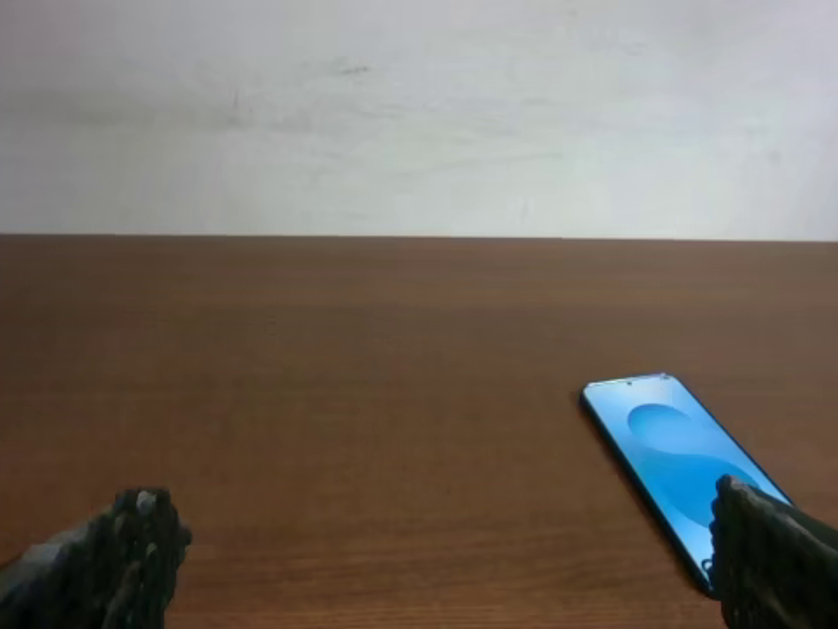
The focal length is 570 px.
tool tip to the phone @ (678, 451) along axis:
8 in.
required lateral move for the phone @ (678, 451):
Right.
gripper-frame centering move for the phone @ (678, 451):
Right 5 in, down 6 in.
